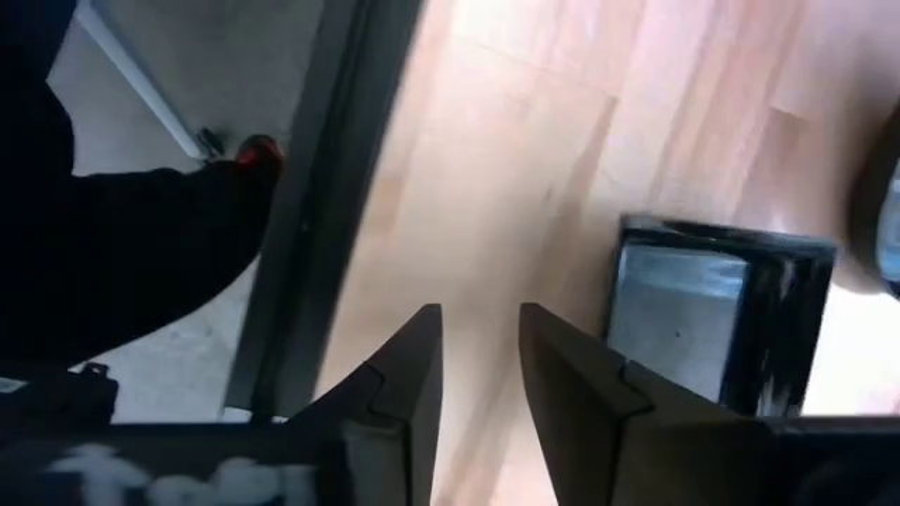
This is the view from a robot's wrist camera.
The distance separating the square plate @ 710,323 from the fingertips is 6 centimeters.
